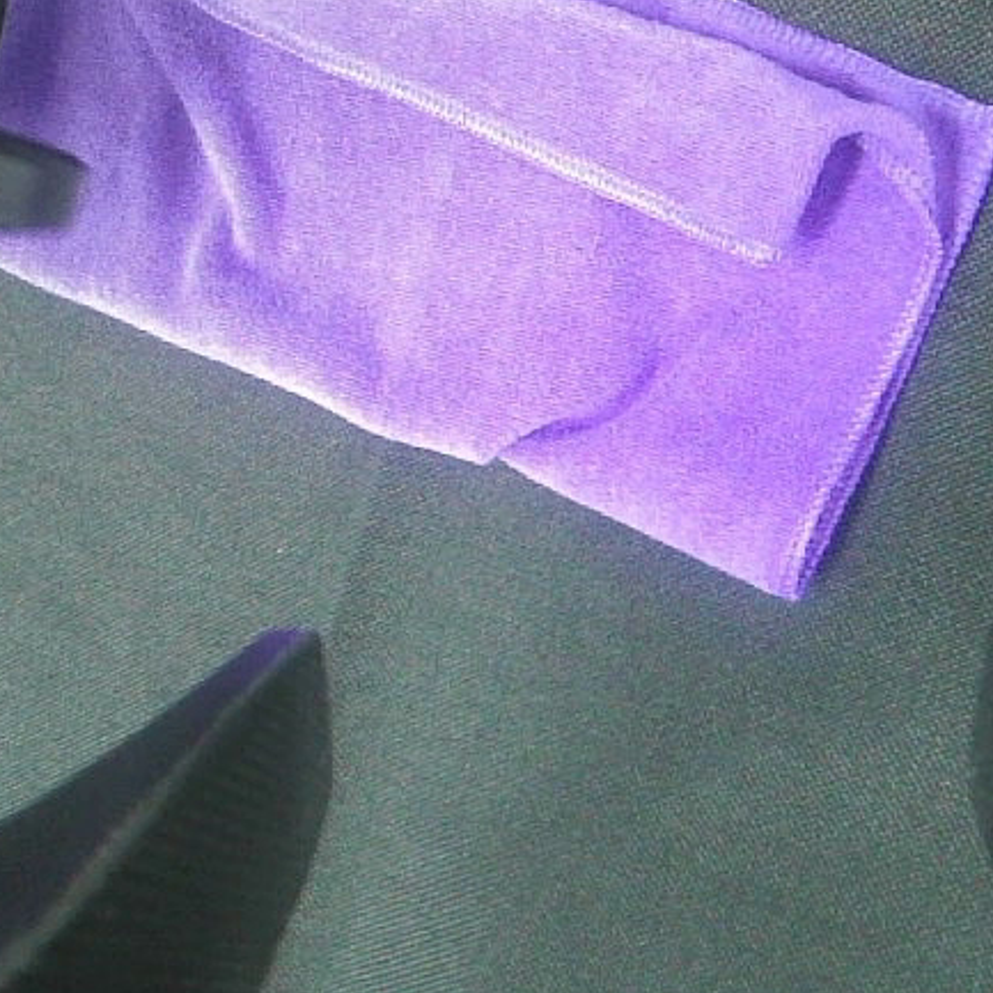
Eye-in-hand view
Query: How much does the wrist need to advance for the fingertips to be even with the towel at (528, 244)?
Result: 21.3 cm
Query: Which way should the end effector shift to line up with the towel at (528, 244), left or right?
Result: Left
